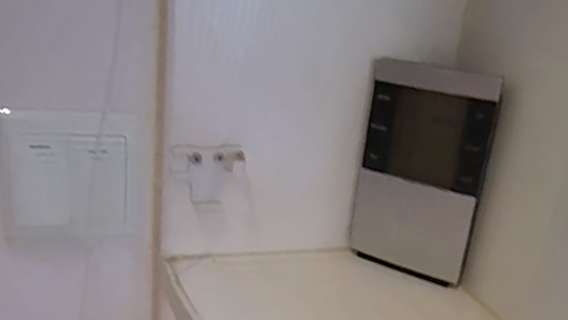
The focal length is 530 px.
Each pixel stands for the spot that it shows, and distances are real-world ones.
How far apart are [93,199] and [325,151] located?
16.1cm

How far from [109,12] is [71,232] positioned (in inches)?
7.08

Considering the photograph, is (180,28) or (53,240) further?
(53,240)

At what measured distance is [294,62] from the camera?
0.354m

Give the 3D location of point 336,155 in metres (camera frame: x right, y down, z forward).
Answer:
(0.038, -0.003, 0.381)

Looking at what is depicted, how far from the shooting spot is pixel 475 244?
358 mm

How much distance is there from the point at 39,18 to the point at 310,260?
256 millimetres

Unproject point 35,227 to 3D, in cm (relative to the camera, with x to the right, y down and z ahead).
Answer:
(-16.3, 4.4, 34.9)

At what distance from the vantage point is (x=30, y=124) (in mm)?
326

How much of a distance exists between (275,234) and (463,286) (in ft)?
0.438

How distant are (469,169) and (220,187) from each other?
0.162m

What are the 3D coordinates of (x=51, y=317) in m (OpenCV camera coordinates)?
(-0.165, 0.111, 0.376)

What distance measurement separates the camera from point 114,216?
0.359 meters

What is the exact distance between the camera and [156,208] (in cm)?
36.7

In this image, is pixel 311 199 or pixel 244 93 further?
pixel 311 199

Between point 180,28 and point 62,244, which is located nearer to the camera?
point 180,28

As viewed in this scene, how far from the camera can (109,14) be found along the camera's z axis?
0.426 meters

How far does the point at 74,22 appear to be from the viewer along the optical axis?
1.296 ft

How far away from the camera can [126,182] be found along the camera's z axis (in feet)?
1.166

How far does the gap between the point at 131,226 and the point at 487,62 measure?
0.267 m

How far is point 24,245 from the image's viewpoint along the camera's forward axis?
1.162 feet
